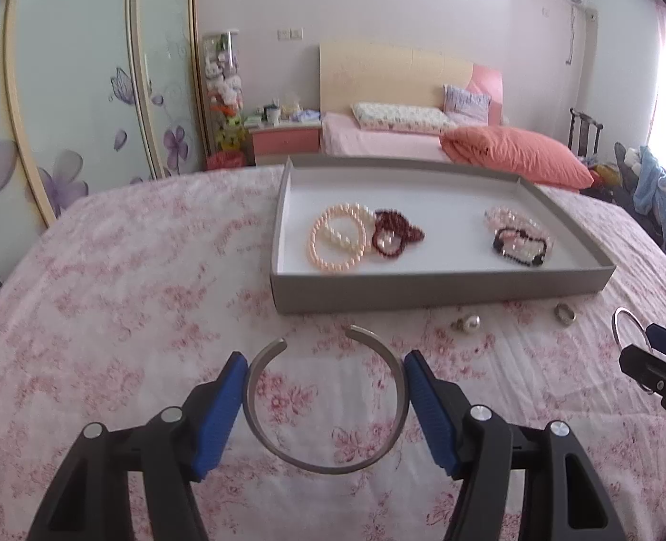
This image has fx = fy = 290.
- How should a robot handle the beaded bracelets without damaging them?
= Grip lightly and lift slowly, without stretching them.
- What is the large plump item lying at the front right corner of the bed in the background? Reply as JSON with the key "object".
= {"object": "pillow"}
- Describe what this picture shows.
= A two-fingered gripper holds an open silver bangle over a pink floral cloth, with a tray of beaded bracelets in front of it and a bedroom in the background.
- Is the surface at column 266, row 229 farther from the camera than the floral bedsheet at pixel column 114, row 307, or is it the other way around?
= surface at column 266, row 229
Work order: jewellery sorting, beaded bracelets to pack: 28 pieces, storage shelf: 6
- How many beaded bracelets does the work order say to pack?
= 28 pieces
